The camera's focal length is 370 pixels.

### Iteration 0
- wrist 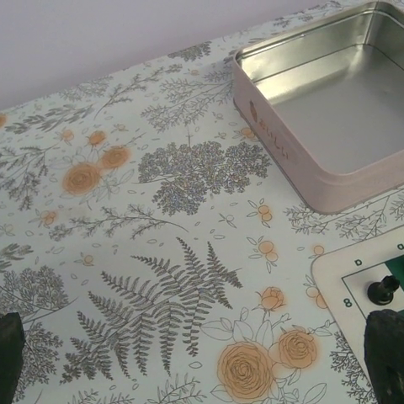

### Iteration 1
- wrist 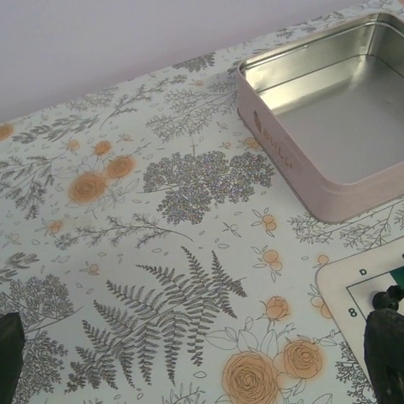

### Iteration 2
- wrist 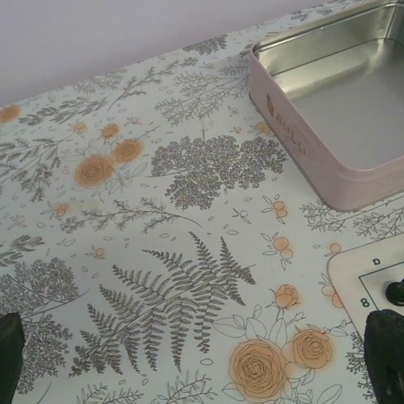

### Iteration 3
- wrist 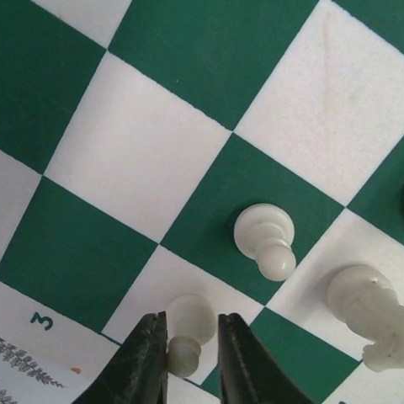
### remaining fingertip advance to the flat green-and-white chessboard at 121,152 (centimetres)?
2.0

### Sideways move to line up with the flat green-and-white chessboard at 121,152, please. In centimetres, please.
1.9 to the left

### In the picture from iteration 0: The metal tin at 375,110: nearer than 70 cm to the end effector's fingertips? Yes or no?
Yes.

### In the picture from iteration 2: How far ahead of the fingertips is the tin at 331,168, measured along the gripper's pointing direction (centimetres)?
19.5

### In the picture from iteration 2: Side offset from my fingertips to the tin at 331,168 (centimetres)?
10.9 to the right

